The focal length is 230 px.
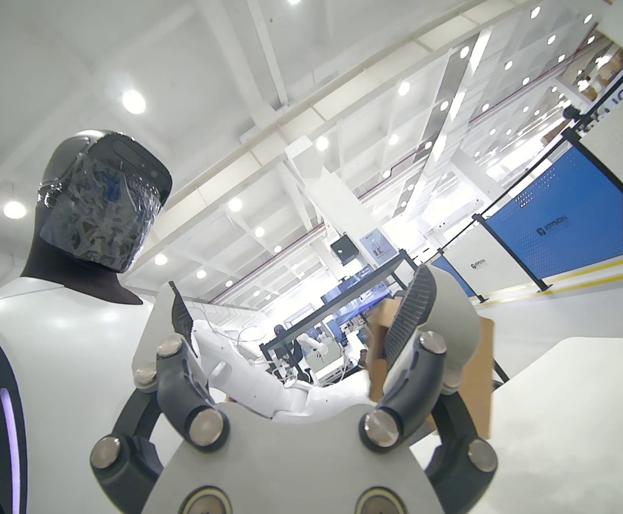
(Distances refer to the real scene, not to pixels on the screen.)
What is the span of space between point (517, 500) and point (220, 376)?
53.4 centimetres

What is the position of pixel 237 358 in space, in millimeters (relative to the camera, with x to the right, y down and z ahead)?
(-140, 219, 513)

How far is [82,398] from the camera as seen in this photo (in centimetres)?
21.7

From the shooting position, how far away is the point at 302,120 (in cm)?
388.5

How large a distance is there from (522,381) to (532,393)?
0.182ft

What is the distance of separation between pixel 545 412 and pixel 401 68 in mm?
4802

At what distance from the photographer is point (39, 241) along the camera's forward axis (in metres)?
0.314

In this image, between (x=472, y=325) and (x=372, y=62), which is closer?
(x=472, y=325)

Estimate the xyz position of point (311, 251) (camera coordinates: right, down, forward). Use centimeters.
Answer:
(21.2, -11.9, 650.7)

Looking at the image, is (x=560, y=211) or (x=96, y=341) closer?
(x=96, y=341)

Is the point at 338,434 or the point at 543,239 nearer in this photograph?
the point at 338,434

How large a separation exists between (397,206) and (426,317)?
722.7cm

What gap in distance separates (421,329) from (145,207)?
0.460 meters

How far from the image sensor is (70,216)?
0.321m

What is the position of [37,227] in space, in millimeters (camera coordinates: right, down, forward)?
(-375, -45, 317)

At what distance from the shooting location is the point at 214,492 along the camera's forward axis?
0.049m

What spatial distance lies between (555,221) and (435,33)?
3.828 meters

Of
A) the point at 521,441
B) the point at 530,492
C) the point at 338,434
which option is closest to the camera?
the point at 338,434

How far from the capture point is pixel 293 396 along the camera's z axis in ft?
1.679

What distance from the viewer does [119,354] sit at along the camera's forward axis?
0.260 meters

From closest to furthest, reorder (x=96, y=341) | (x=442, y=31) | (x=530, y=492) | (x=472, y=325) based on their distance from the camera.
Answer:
(x=472, y=325)
(x=96, y=341)
(x=530, y=492)
(x=442, y=31)

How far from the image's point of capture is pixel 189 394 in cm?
6.7

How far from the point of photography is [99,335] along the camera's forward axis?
0.852 ft
